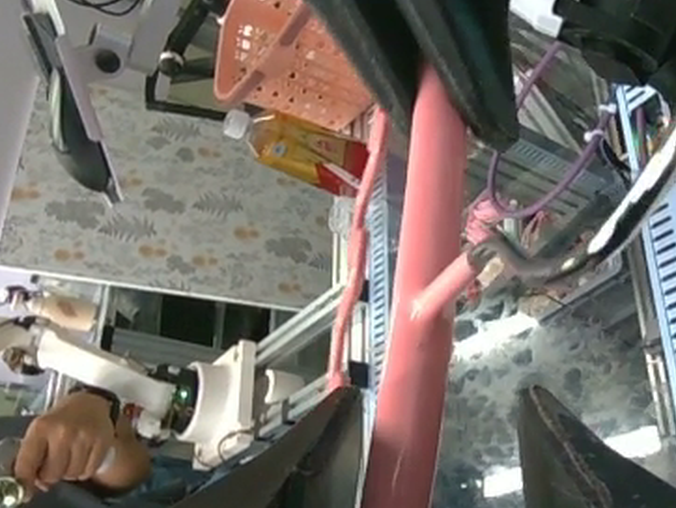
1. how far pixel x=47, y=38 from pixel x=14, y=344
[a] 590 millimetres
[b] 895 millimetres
[a] 590 millimetres
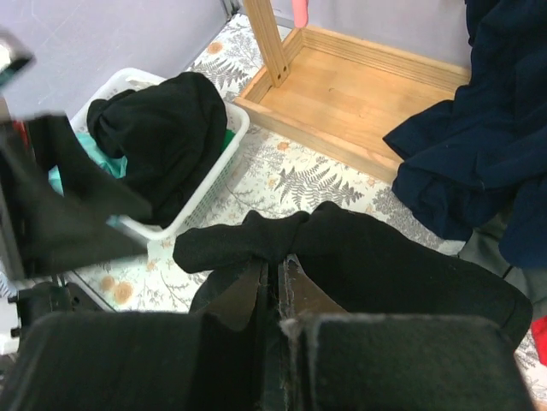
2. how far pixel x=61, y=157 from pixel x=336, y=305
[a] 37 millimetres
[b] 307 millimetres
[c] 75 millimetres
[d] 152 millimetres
[b] 307 millimetres
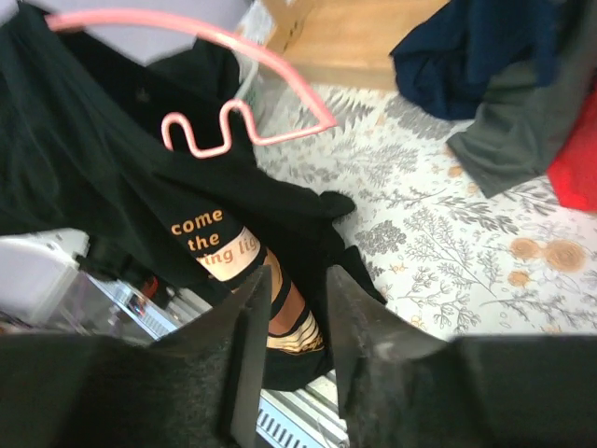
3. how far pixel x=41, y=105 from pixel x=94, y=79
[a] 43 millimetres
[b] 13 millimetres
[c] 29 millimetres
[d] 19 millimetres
[a] 43 millimetres
